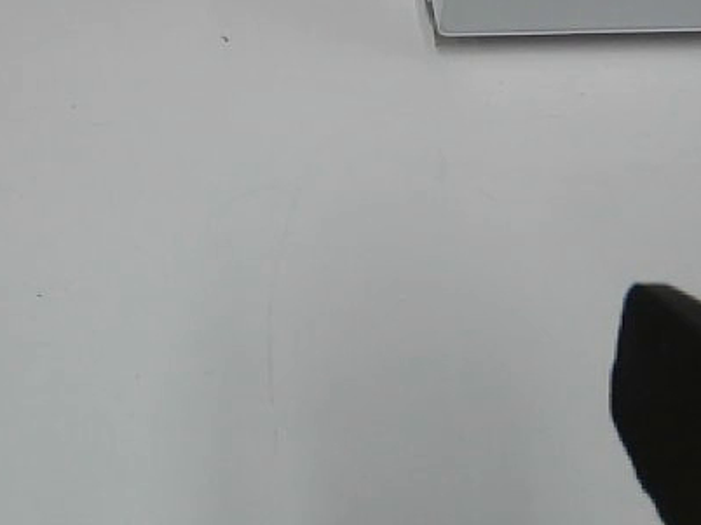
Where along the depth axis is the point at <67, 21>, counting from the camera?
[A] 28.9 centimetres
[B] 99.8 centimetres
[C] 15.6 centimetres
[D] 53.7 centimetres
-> D
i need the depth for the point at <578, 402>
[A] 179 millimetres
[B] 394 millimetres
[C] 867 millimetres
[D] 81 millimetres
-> B
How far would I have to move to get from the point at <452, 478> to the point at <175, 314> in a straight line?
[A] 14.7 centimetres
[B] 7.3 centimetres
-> A
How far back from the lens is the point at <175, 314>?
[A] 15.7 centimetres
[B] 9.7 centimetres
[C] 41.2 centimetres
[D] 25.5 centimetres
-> C
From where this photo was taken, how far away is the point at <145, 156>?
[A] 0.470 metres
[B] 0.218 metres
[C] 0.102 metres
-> A
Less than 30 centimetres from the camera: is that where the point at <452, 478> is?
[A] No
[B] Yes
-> A
